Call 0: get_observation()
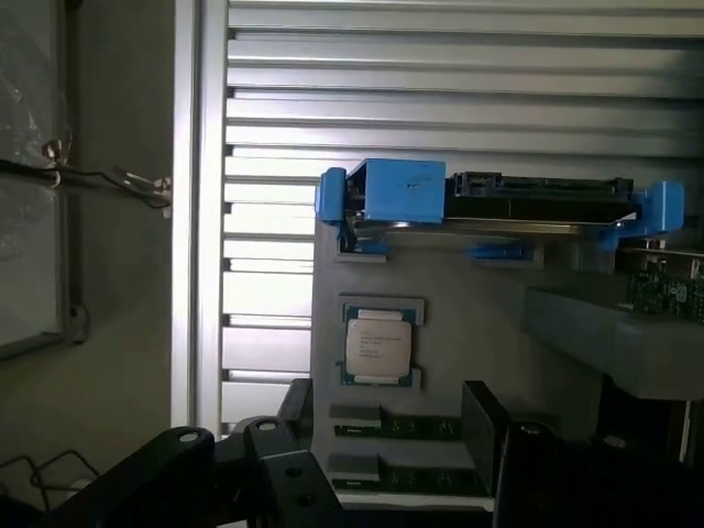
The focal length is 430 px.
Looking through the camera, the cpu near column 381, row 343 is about 284 mm away.
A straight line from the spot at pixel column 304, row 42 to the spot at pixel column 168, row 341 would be 1011 mm long.
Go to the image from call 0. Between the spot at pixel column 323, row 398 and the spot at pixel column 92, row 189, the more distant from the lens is the spot at pixel column 92, row 189.
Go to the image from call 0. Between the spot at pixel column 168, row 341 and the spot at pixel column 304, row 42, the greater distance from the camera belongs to the spot at pixel column 168, row 341.
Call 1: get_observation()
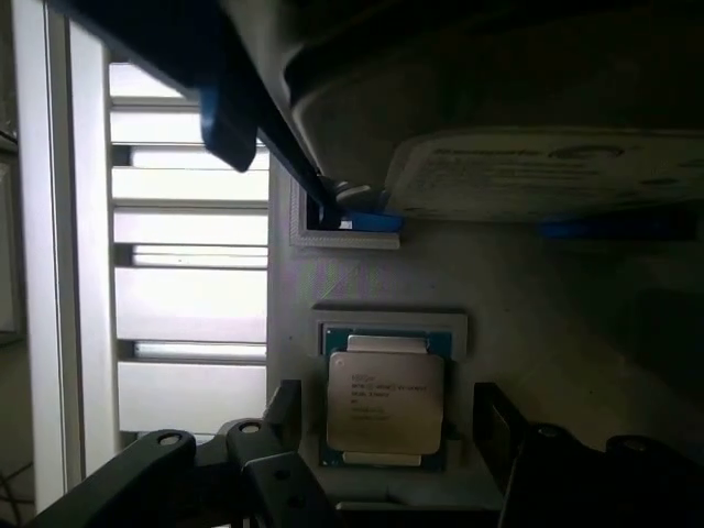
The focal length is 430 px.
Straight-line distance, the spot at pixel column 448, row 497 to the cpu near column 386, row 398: 55 mm.
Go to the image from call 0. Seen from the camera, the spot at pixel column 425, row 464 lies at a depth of 299 mm.
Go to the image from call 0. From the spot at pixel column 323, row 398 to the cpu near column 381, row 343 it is 58 mm.
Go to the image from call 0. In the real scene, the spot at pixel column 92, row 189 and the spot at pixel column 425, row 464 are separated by 491 mm, point to point.
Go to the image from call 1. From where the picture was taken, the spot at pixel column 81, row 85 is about 171 mm away.
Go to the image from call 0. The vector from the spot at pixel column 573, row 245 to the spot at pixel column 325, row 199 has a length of 220 mm.
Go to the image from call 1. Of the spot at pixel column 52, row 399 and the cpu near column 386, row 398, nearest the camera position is the cpu near column 386, row 398.
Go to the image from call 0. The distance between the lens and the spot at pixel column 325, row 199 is 136 mm.
